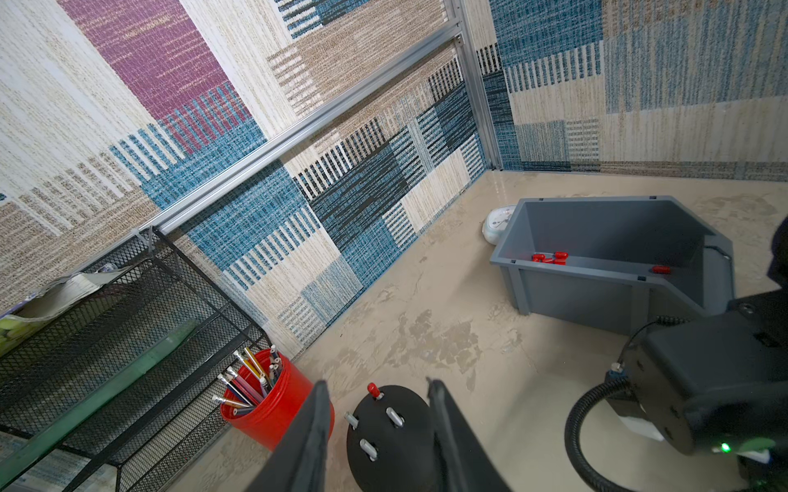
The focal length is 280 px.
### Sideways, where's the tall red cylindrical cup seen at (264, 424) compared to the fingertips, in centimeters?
16.1 to the left

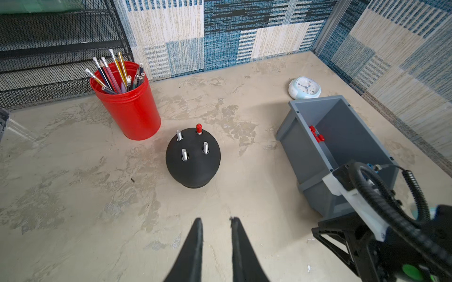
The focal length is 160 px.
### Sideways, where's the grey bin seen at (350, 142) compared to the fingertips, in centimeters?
32.7 to the right

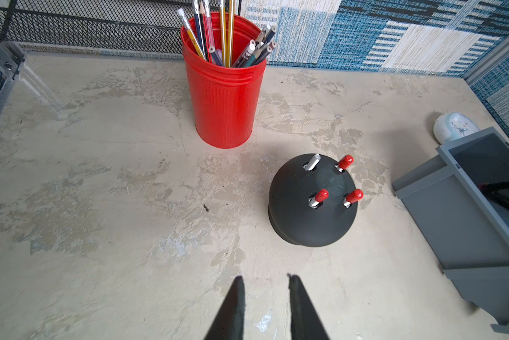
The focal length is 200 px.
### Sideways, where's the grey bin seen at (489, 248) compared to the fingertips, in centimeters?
30.5 to the right

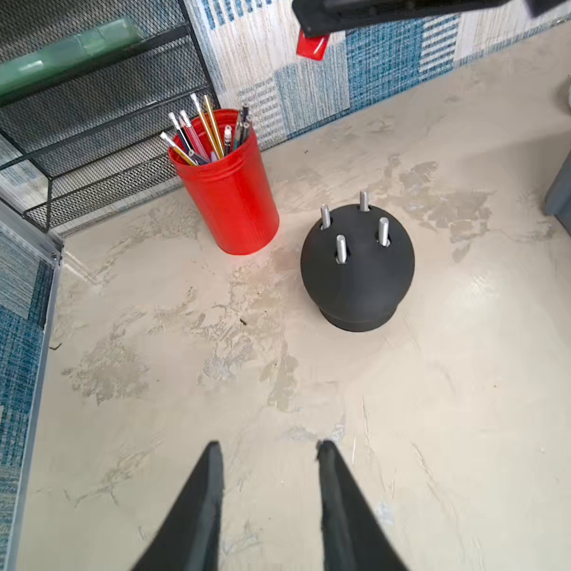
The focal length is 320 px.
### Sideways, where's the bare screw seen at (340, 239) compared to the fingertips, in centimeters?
5.8 to the right

